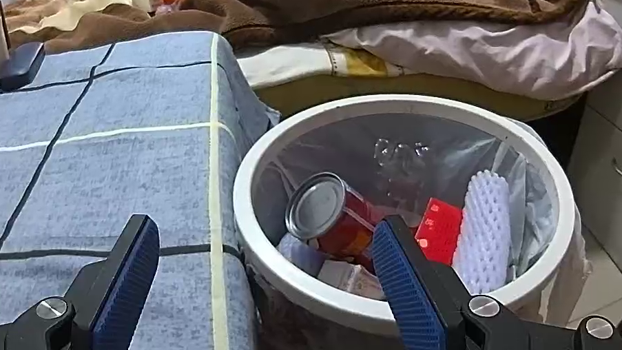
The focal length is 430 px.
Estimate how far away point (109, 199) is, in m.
0.292
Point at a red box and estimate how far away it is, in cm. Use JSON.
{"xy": [437, 234], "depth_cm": 27.6}
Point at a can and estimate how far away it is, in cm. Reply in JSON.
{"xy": [326, 213], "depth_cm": 26.8}
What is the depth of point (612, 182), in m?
0.669
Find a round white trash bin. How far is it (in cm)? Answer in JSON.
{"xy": [338, 340], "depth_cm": 21.1}
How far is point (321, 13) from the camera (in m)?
0.792
